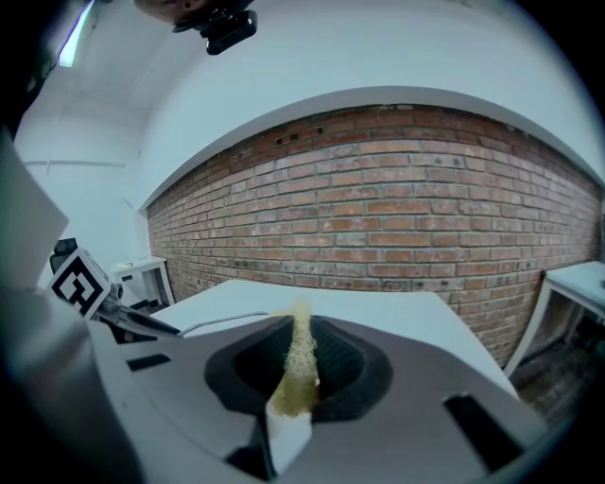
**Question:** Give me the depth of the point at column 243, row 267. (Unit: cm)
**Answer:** 73.4

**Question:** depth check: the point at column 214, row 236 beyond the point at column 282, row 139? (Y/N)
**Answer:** Y.

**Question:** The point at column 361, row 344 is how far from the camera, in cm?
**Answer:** 6.2

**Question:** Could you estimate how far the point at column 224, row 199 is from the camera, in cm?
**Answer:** 72.9

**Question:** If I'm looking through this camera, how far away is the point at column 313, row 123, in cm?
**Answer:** 50.5

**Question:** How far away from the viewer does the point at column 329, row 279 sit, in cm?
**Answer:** 57.0

